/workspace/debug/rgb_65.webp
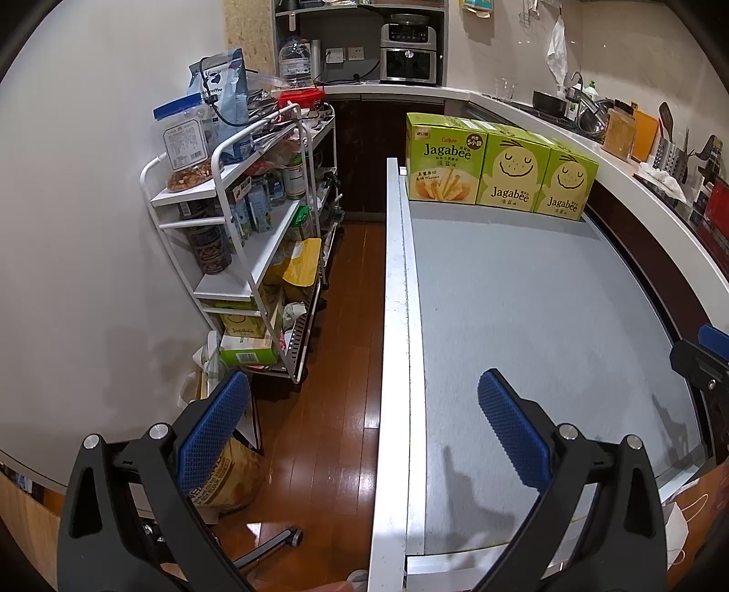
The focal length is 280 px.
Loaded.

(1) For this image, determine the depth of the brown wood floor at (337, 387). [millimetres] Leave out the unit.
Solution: 942
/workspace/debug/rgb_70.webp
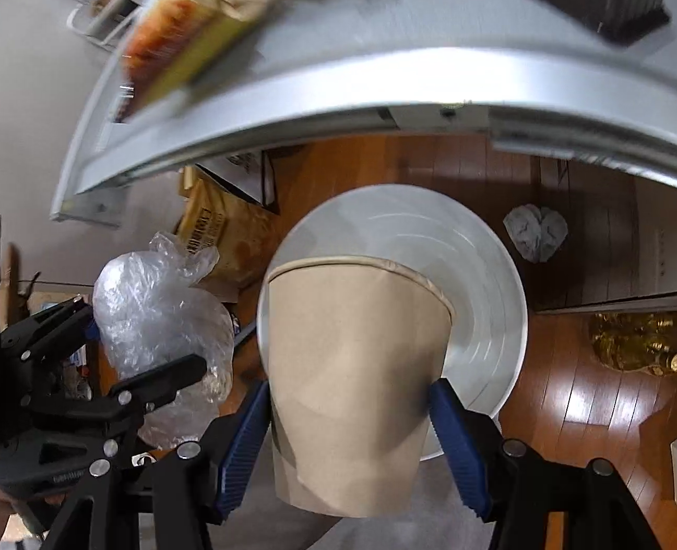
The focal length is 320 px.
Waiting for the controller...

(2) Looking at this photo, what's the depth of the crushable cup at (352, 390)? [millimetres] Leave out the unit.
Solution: 100
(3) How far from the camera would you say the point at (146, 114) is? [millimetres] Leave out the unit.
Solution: 134
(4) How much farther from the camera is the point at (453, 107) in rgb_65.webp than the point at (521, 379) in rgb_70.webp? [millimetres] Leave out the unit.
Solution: 403
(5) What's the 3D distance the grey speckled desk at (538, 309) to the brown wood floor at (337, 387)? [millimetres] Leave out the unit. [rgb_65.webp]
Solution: 809
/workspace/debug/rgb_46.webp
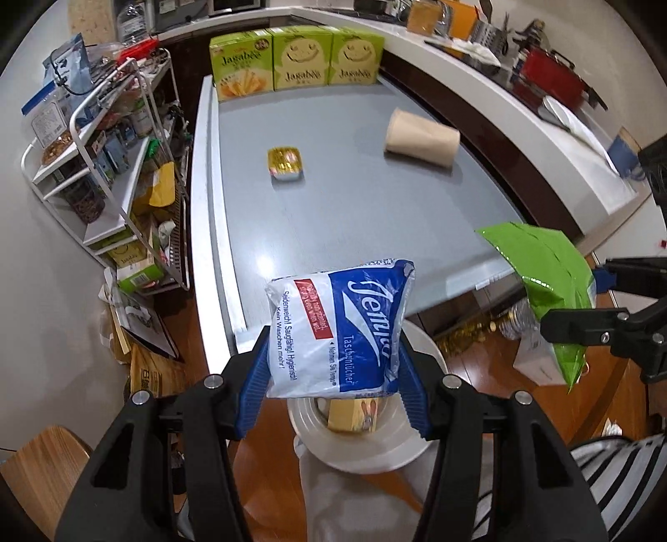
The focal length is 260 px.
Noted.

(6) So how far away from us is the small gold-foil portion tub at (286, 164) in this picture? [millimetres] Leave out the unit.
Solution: 248
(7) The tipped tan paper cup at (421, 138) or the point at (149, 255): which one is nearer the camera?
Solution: tipped tan paper cup at (421, 138)
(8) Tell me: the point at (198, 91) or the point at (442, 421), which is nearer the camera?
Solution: point at (442, 421)
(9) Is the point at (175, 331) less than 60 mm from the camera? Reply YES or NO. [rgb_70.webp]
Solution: NO
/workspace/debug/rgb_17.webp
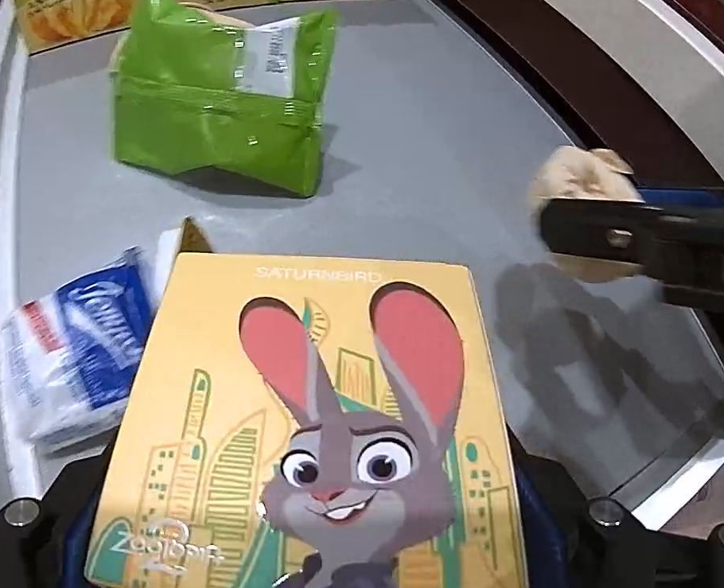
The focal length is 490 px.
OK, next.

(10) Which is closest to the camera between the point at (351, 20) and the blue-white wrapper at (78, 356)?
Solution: blue-white wrapper at (78, 356)
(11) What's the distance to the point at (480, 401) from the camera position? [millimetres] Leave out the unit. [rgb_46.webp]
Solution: 63
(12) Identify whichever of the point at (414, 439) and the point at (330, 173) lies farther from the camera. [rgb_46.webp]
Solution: point at (414, 439)
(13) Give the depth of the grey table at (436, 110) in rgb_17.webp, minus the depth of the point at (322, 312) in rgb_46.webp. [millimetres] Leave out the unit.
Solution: 200
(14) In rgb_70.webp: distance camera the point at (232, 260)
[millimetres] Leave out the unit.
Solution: 823
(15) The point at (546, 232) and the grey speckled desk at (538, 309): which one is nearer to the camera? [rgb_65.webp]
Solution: grey speckled desk at (538, 309)
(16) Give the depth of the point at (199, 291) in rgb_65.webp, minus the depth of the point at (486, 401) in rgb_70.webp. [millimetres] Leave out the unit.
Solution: 318
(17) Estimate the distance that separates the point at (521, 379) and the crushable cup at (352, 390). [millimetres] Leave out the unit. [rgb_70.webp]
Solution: 722
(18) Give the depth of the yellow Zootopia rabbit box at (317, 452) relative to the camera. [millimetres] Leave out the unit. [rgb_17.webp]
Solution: 83
